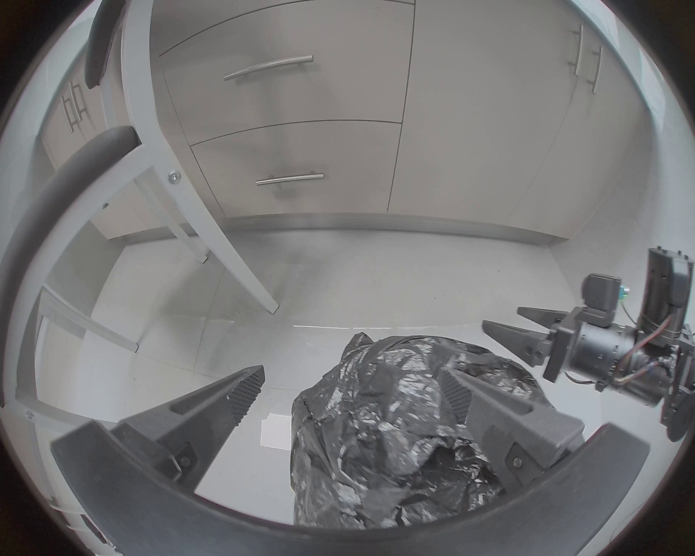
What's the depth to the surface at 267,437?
28.8 cm.
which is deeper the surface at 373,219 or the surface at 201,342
The surface at 373,219.
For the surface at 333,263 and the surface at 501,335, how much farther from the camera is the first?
38.1 cm.
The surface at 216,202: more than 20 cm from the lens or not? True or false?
True.
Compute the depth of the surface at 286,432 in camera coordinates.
29.7 cm.
